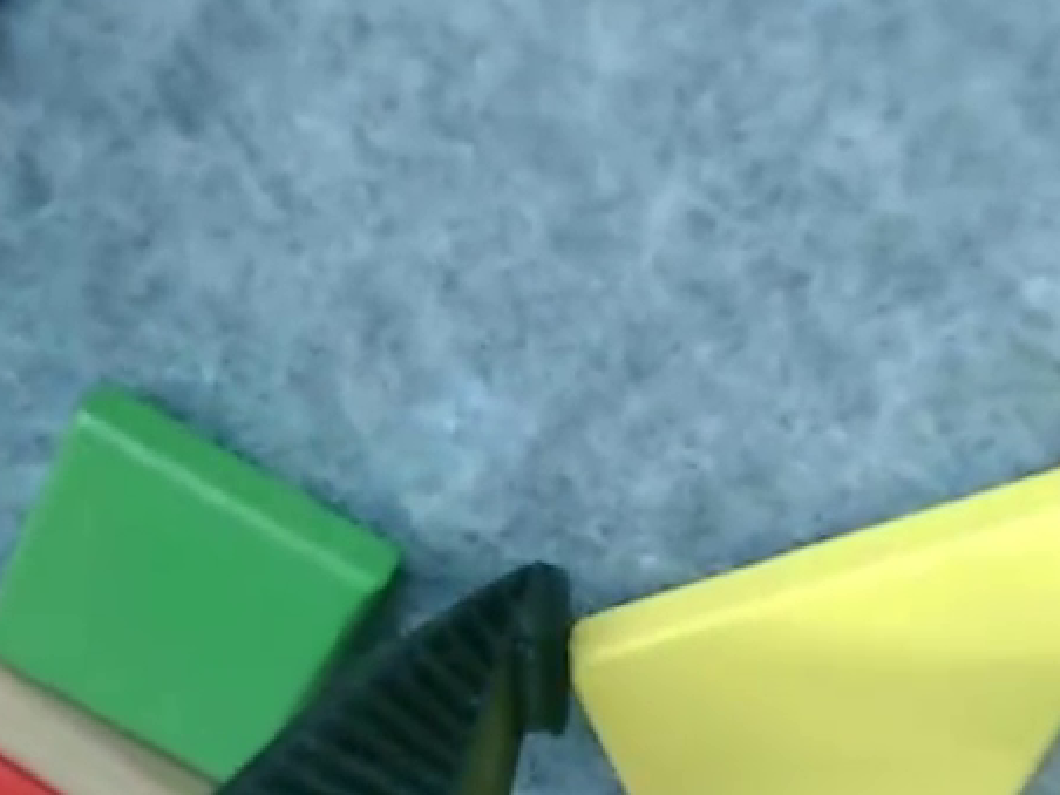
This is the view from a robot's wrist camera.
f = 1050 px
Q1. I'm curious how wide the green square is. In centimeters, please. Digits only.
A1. 3.3

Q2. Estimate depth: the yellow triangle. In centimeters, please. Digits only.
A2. 11.0

